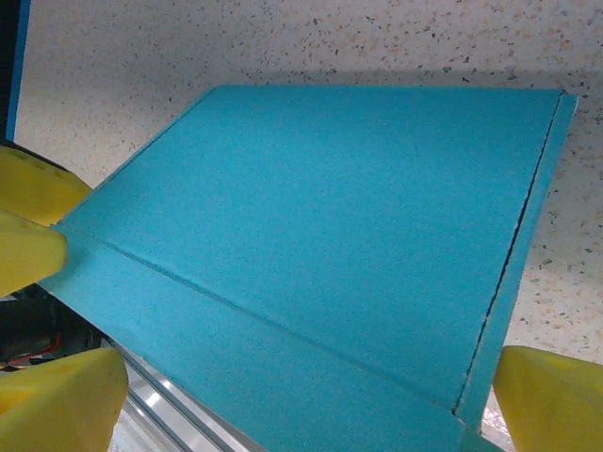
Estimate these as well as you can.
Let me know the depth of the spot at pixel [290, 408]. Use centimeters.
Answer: 9.1 centimeters
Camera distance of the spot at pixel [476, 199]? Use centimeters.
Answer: 11.6 centimeters
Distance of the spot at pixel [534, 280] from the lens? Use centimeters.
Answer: 16.7 centimeters
